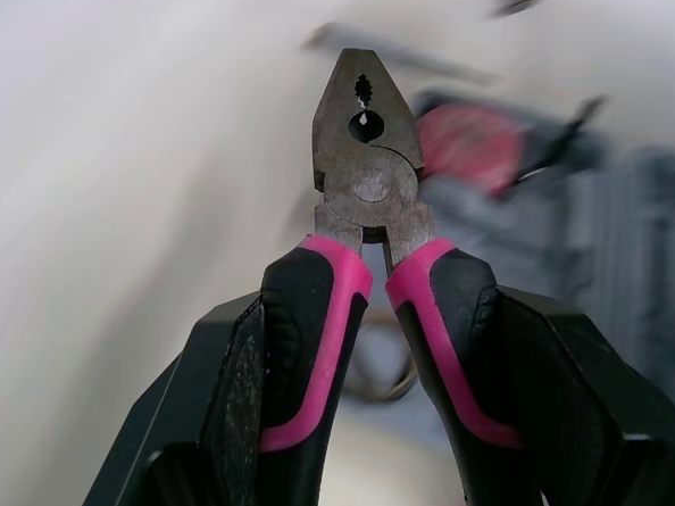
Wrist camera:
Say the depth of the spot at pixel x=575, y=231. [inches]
9.0 in
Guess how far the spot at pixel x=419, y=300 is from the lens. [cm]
9.0 cm
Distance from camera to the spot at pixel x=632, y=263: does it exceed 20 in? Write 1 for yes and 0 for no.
0
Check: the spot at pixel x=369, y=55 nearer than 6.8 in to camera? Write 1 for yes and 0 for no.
1
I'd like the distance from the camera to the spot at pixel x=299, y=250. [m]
0.099 m
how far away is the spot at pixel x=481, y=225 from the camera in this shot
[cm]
23.6 cm
